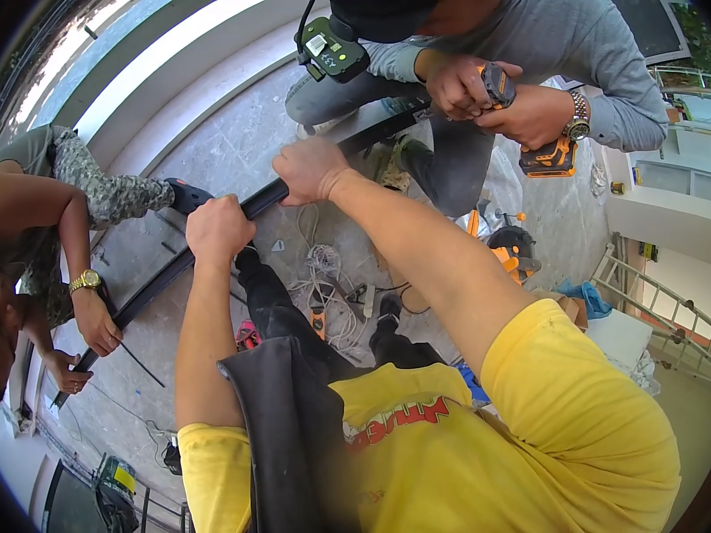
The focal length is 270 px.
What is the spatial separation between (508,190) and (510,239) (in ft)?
1.626

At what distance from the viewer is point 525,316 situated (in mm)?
180

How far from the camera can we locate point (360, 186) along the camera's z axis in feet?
1.150

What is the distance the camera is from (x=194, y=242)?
34.5 cm

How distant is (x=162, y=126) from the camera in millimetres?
721

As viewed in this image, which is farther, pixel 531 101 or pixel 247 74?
pixel 247 74

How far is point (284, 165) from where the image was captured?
14.56 inches

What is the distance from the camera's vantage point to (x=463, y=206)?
67.0cm

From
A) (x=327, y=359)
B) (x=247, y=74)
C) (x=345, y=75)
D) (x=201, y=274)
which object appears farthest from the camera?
(x=247, y=74)

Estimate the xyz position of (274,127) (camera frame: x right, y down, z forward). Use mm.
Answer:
(-309, -526, 904)

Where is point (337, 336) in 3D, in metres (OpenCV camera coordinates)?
(-0.080, 0.305, 1.166)

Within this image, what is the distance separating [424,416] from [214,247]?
34.5 cm

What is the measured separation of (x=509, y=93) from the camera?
0.843 feet

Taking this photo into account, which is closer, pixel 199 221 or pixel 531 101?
pixel 531 101

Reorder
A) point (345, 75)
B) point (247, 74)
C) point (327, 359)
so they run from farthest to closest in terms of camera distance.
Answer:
point (247, 74)
point (327, 359)
point (345, 75)

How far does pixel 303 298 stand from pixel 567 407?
103.1cm

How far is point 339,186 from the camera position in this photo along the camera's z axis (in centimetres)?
37.2

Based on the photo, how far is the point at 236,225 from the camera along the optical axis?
35.9cm

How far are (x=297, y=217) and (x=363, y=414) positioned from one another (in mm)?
810

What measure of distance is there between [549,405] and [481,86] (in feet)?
1.091

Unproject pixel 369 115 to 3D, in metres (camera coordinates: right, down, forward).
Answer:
(0.049, -0.602, 0.973)

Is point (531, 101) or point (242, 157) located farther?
point (242, 157)

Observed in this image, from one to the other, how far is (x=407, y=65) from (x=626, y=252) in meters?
2.907
